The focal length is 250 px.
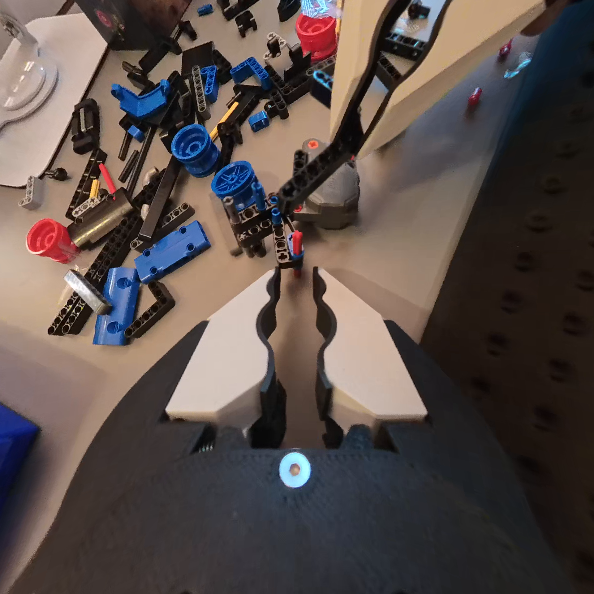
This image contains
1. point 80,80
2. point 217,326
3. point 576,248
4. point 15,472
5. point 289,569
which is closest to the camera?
point 289,569

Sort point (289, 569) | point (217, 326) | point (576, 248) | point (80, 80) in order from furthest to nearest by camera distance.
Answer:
1. point (80, 80)
2. point (576, 248)
3. point (217, 326)
4. point (289, 569)

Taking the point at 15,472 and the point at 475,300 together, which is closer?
the point at 475,300

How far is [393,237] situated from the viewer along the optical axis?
0.155 metres

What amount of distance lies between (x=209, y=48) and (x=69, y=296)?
25.0 centimetres

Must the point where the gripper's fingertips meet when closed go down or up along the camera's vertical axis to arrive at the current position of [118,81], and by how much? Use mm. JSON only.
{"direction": "up", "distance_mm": 203}

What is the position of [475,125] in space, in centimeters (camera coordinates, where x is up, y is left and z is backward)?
(11.0, -11.4, -16.0)

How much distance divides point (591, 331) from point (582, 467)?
5.4 cm

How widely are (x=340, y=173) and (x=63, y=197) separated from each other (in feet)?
0.840

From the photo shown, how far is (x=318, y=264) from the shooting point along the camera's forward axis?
0.162 metres

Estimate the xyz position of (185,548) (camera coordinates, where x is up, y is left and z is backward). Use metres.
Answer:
(-0.040, 0.018, -0.040)

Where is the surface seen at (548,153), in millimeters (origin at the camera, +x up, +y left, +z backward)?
(73, -128, -127)

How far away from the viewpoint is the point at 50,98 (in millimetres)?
264

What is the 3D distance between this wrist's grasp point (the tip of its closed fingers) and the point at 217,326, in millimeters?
72

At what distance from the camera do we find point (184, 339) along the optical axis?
0.086 metres

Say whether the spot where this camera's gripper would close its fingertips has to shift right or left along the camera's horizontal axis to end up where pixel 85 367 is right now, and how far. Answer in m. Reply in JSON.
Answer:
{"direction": "left", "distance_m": 0.154}

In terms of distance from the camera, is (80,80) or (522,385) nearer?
(522,385)

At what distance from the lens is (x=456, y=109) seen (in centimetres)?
16.5

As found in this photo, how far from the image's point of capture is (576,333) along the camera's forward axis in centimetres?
10.7

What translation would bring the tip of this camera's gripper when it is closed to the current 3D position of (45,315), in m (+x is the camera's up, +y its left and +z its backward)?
(-0.031, 0.203, -0.049)

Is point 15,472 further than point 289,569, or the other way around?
point 15,472

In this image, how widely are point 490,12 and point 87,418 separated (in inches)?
11.02

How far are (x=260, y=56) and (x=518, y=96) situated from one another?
199mm

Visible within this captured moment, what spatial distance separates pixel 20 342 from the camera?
0.200 metres

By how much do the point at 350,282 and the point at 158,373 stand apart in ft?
0.373

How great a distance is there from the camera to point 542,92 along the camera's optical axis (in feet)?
0.453

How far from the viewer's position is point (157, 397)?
67 mm
